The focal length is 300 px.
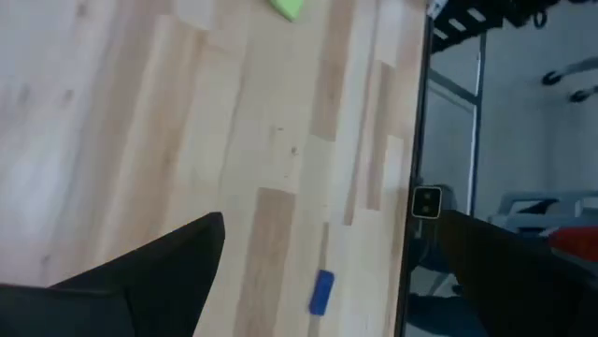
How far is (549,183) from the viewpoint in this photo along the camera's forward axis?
2.499 m

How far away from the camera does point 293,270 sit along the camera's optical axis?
344 mm

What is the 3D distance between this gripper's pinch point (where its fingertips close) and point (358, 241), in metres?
0.299

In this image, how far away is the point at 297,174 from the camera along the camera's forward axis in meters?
0.356

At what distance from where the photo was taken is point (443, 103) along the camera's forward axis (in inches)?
73.70

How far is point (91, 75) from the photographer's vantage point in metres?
0.261

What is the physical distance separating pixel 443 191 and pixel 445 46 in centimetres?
47.7

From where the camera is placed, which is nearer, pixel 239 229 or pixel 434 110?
pixel 239 229

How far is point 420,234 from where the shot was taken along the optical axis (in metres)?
0.437

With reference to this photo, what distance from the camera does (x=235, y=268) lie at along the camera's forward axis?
31.2cm

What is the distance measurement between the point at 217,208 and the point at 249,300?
103 millimetres

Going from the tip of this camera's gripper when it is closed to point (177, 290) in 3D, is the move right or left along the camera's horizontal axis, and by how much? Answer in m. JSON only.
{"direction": "left", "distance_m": 0.041}

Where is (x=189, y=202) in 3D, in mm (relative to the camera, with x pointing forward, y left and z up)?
(294, 110, -30)

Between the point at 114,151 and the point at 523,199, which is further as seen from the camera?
the point at 523,199

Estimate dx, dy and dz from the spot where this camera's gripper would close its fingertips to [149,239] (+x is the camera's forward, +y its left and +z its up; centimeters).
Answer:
(16.5, 15.0, -4.2)

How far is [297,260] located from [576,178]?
3505 mm

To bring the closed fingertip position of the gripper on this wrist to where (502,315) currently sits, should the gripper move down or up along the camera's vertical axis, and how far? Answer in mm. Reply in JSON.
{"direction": "down", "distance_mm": 18}

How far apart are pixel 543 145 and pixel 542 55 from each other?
0.798 m

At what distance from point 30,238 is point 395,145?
0.415 metres

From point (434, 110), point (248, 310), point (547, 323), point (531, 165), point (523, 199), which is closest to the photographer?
point (547, 323)

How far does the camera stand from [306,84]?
37.1cm

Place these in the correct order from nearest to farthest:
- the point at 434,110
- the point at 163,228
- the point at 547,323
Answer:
the point at 547,323
the point at 163,228
the point at 434,110

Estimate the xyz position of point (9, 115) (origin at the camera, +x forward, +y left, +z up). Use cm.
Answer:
(23.3, 22.7, 4.4)

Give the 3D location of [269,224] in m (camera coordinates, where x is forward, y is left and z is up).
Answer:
(0.334, 0.036, -0.058)

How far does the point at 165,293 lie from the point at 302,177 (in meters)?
0.291

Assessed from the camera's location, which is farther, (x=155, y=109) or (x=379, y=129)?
(x=379, y=129)

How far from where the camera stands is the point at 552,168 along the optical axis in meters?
2.548
